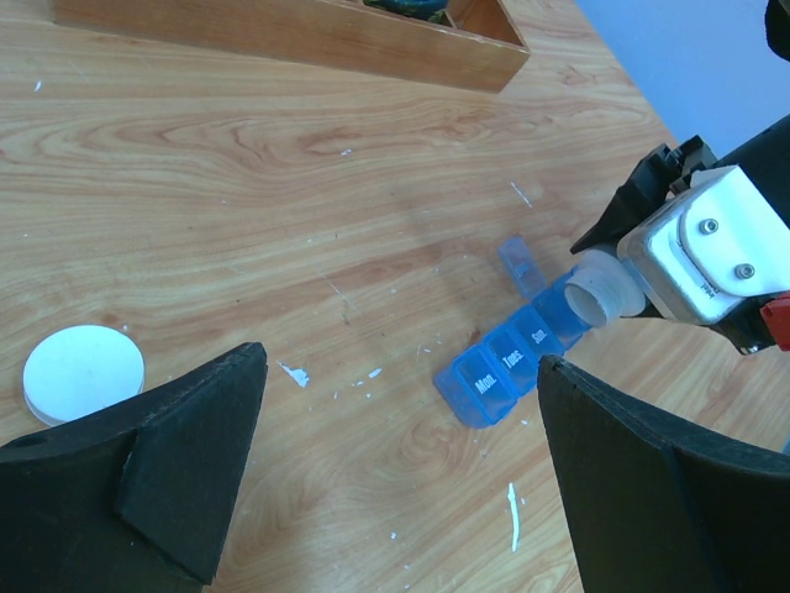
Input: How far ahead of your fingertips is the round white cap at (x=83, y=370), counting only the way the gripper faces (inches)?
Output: about 0.4 in
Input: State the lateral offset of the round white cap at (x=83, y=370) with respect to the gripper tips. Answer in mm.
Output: left by 120 mm
